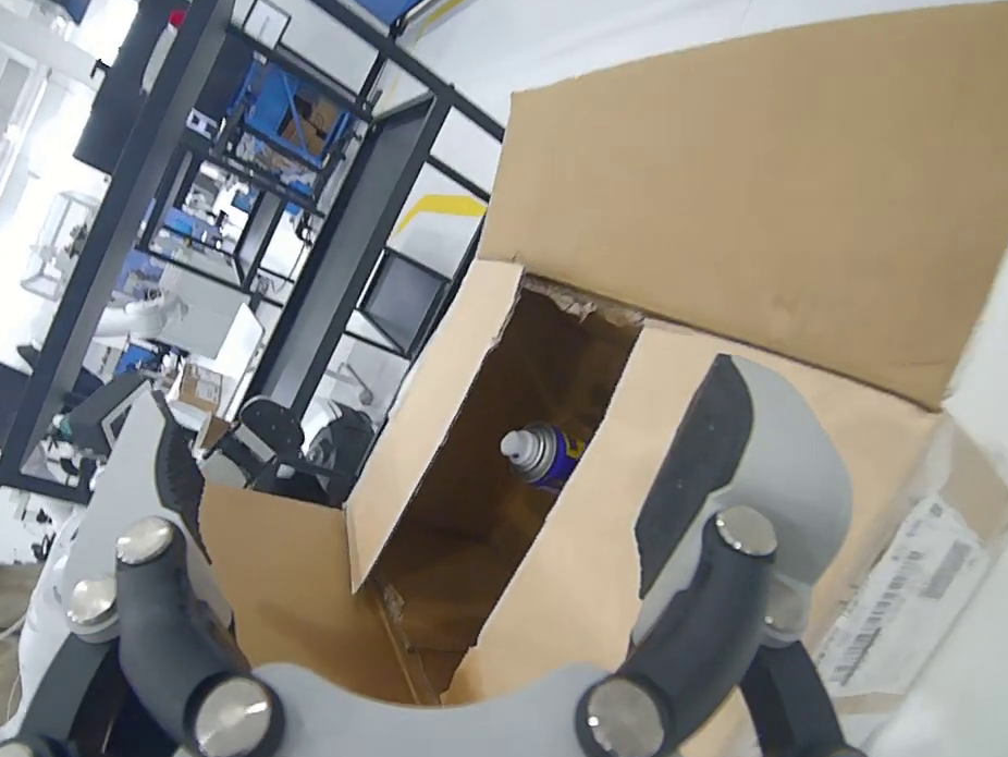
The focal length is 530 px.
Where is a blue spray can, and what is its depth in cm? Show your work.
Position in the image: (540, 455)
Edges: (523, 478), (554, 426)
Span in pixels = sqrt((554 - 523)**2 + (478 - 426)**2) = 61 px
Physical span ~ 3.8 cm
Distance from the camera = focal length * physical span / span in pixels = 530 * 3.8 / 61 = 33.0 cm
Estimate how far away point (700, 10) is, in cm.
154.9
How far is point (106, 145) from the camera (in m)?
2.391
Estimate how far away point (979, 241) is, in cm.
14.0
